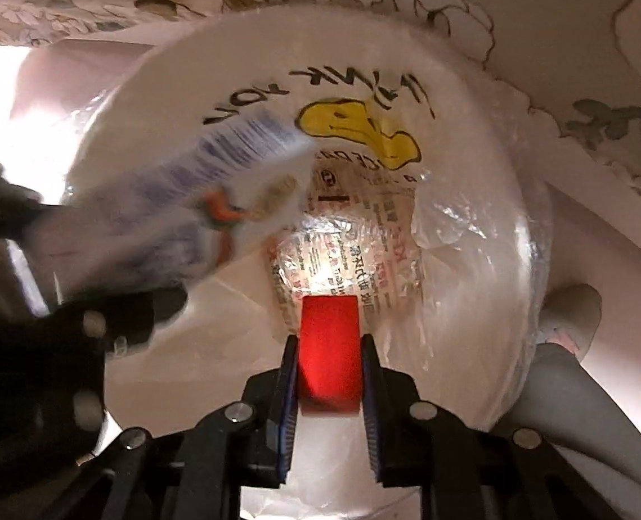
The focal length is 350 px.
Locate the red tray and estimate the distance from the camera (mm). can't see any red tray
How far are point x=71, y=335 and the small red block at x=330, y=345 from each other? approximately 78 millimetres
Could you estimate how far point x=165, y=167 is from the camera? approximately 105 millimetres
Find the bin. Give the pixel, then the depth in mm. x=501, y=176, 108 millimetres
